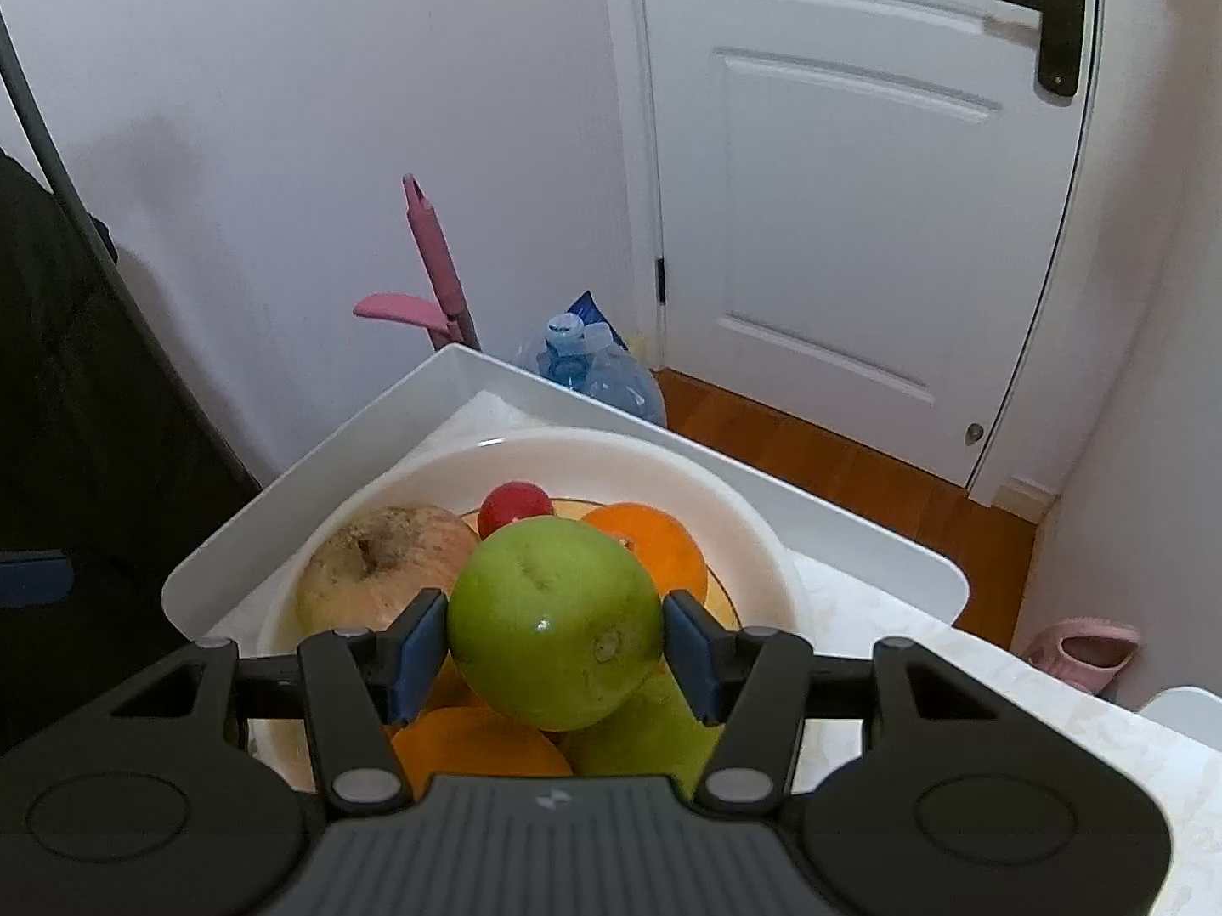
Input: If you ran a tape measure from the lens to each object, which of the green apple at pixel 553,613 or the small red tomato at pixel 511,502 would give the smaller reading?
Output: the green apple
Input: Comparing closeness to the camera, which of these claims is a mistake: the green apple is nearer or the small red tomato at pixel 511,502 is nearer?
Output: the small red tomato is nearer
